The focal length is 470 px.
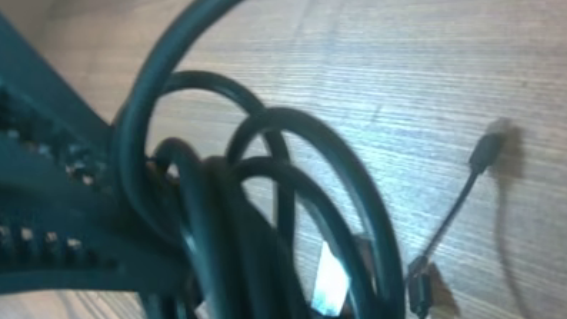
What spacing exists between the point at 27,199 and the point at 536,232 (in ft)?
0.689

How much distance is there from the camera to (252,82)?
1.295 feet

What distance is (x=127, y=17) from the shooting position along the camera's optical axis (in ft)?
1.982

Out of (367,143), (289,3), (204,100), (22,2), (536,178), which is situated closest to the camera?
(536,178)

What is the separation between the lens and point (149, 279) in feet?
0.336

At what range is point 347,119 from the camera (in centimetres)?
31.3

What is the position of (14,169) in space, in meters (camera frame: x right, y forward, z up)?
(-0.049, 0.087, -0.002)

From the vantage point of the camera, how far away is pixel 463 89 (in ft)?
0.866

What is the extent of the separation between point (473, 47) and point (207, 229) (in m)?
0.248

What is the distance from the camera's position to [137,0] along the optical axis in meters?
0.604

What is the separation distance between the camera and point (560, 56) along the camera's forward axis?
0.234m

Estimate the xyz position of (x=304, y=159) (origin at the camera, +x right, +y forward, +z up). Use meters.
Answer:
(0.016, 0.323, 0.000)

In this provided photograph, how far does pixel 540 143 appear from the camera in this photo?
22.5 cm

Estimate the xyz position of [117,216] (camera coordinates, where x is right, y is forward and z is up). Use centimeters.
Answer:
(-3.3, 9.4, -1.2)

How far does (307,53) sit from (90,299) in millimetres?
304

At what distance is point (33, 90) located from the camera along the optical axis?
0.097 m

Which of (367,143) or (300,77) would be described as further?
(300,77)

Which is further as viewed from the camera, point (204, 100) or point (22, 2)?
point (22, 2)

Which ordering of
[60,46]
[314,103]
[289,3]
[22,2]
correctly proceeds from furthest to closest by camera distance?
[22,2], [60,46], [289,3], [314,103]

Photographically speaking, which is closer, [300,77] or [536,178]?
[536,178]

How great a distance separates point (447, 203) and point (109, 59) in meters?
0.491

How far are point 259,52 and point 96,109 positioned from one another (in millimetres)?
266

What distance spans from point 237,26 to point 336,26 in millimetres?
121
